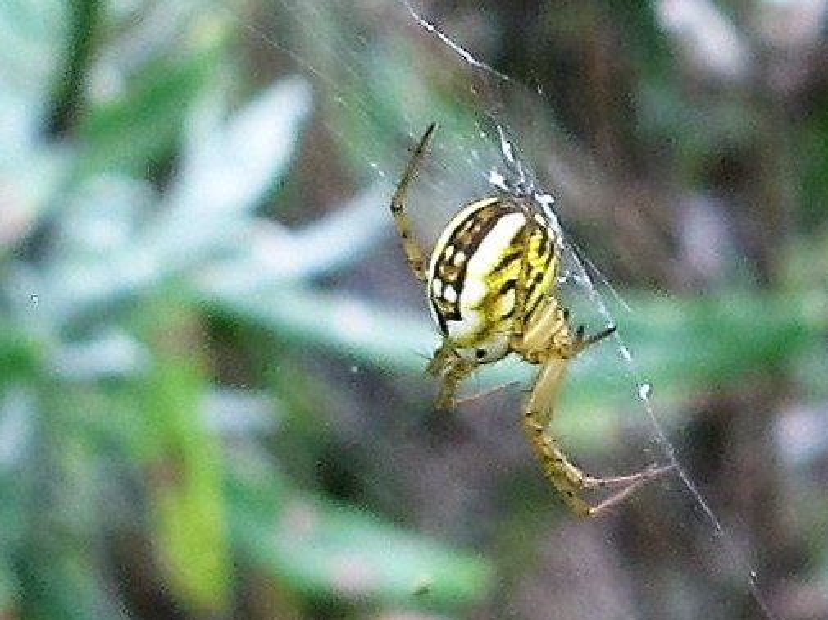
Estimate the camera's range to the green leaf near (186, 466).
10.7 centimeters

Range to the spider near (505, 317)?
9.4 centimeters

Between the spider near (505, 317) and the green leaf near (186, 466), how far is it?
2.0 centimeters

